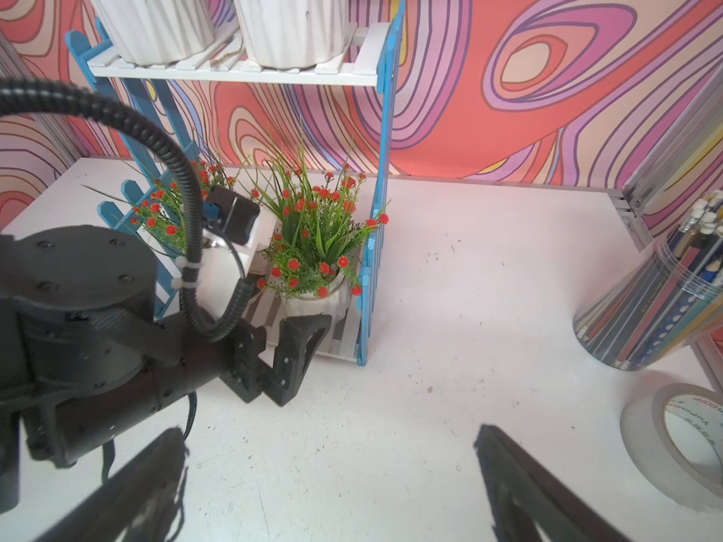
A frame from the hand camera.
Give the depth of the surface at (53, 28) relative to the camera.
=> 51.9 cm
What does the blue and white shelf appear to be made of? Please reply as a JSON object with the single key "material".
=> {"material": "wood"}
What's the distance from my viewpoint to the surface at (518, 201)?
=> 58.4 cm
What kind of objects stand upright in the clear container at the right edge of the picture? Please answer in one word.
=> Pencils
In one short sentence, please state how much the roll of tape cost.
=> The price of the roll of tape cannot be determined from the photo.
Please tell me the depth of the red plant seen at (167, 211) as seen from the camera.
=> 36.9 cm
